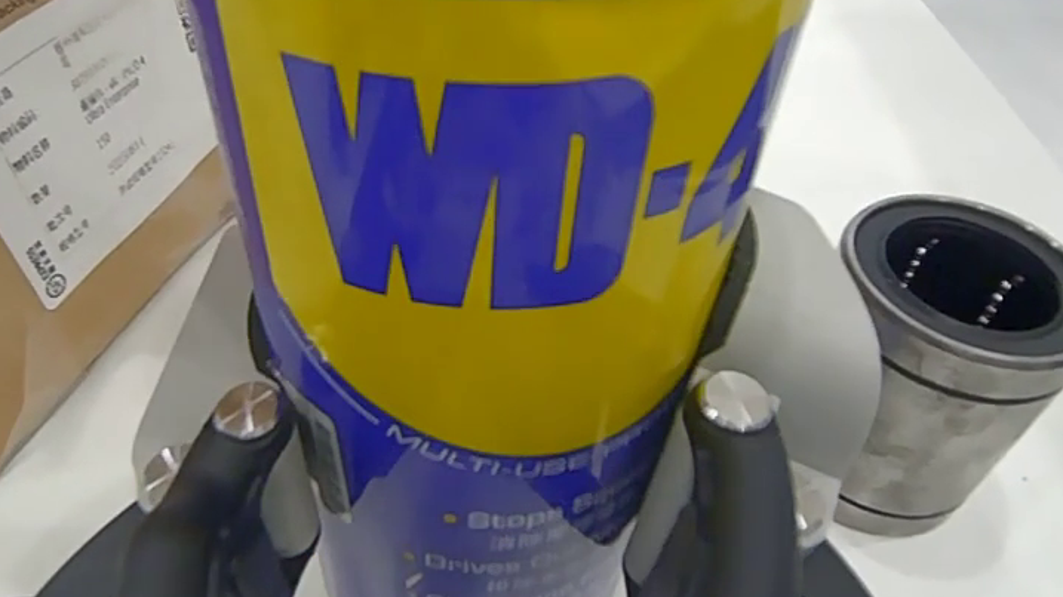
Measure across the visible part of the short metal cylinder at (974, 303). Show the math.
Actual size: about 6.7 cm
Opposite edges: (974, 203), (974, 489)
Size in the image = 489 - 203 = 286 px
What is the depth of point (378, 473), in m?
0.09
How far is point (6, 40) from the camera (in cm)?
17.6
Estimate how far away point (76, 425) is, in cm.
21.3
